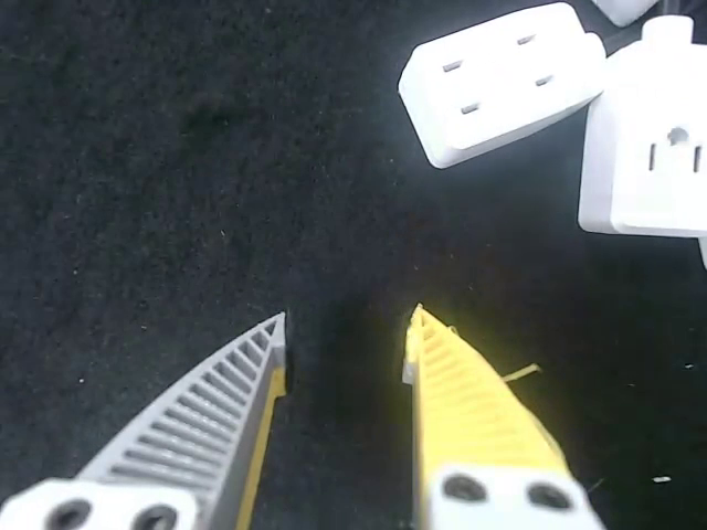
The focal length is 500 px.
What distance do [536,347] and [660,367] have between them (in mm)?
36

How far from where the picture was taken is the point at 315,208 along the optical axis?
14.5 cm

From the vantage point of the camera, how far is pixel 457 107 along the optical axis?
126 millimetres

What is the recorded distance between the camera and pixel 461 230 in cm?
14.5

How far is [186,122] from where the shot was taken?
14.6 cm

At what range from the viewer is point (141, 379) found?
5.56 inches

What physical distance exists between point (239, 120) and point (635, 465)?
0.149 meters

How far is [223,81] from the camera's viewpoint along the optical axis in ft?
0.484

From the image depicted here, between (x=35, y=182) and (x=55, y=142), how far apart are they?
13 mm

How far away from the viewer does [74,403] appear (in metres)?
0.141

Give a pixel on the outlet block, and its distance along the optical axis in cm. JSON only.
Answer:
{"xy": [503, 81], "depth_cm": 12.7}

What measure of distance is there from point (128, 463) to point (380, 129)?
0.107 m

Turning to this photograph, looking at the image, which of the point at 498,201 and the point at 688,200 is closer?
the point at 688,200

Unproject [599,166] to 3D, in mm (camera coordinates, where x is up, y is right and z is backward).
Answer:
(24, 68, -134)

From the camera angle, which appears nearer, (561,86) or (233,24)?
(561,86)

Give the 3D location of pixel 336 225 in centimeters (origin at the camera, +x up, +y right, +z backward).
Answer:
(0.9, -0.1, -14.5)

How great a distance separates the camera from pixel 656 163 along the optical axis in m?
0.126
